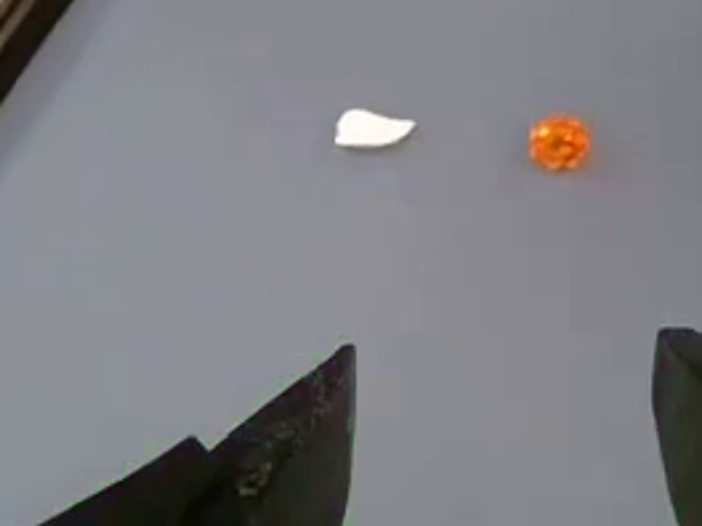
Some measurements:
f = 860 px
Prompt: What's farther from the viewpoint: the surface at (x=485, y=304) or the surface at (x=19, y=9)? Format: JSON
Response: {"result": "surface at (x=19, y=9)"}

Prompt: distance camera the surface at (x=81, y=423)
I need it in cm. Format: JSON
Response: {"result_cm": 33.0}

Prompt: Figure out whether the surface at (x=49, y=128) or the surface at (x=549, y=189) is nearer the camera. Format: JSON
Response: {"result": "surface at (x=549, y=189)"}

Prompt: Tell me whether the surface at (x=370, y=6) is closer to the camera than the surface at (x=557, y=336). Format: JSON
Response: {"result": false}

